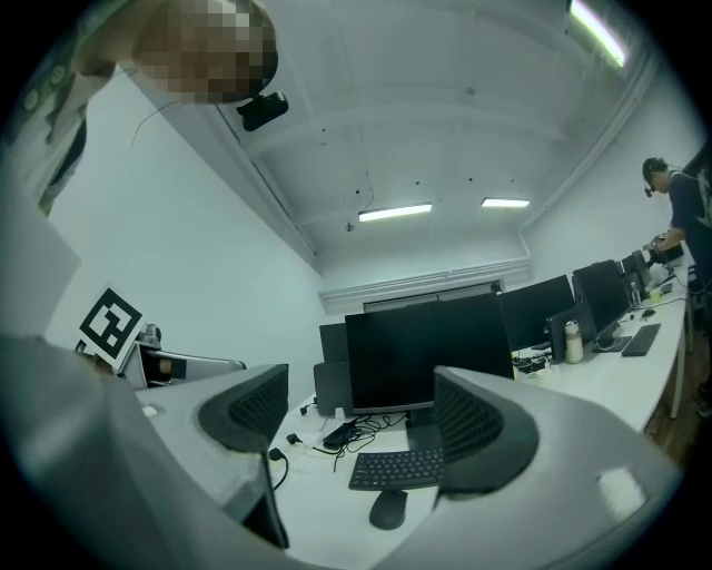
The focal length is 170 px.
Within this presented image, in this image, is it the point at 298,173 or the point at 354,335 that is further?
the point at 298,173

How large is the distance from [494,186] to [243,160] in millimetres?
4268

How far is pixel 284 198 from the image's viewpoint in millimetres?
2621

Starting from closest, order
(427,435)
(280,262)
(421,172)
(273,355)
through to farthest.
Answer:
(427,435), (273,355), (280,262), (421,172)

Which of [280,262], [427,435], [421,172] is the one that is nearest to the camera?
[427,435]

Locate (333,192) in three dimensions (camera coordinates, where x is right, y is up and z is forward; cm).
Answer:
(-39.9, 160.6, 268.4)

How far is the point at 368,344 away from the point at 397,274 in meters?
3.178

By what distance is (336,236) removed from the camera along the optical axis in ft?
12.178

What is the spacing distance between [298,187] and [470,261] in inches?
147.42

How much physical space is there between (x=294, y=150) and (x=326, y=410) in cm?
284.4

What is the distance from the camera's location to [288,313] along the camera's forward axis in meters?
2.096

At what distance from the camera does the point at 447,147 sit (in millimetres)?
1929

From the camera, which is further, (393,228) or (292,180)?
(393,228)

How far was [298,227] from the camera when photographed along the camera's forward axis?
3200mm

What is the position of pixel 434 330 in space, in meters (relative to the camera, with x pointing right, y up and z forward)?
(0.247, -0.143, 0.496)

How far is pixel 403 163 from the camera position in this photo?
223.1 cm

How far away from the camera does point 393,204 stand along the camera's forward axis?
9.898ft

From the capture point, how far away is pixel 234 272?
4.115 feet

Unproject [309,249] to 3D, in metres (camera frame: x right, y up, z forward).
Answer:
(-1.075, 0.811, 3.781)

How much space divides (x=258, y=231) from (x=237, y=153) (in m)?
1.085

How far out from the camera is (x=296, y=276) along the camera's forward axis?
252.5 cm

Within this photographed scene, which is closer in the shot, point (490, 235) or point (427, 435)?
point (427, 435)

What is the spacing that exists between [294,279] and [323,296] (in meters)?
1.222
